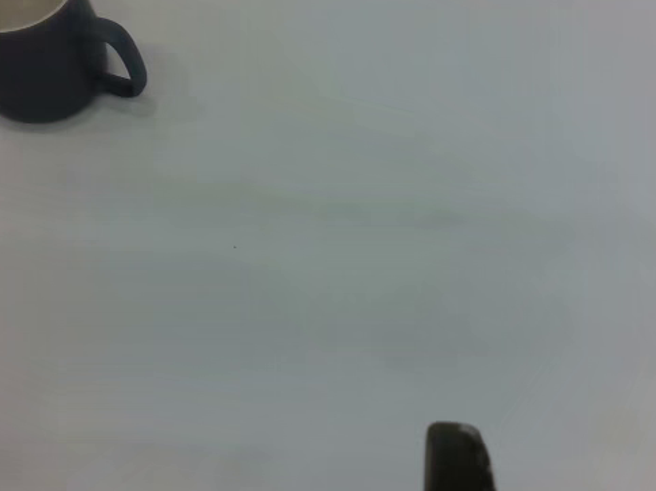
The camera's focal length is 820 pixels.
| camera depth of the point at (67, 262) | 52.4 centimeters |
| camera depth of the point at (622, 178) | 56.9 centimeters |
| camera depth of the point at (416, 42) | 62.4 centimeters |
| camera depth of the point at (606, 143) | 58.3 centimeters |
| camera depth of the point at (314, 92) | 59.8 centimeters |
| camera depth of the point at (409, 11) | 63.9 centimeters |
